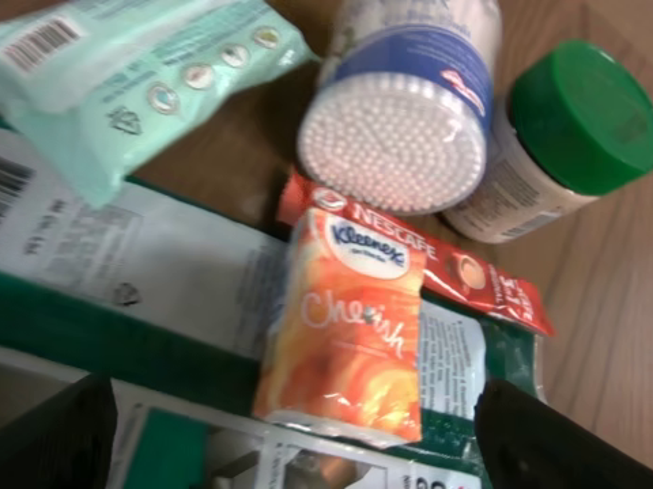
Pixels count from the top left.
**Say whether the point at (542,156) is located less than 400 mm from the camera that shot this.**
Yes

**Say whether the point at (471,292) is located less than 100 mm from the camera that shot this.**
No

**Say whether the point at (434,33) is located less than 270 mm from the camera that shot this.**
Yes

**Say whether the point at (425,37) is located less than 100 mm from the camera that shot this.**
No

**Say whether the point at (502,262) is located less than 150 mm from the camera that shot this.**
No

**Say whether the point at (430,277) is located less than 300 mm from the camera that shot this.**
Yes

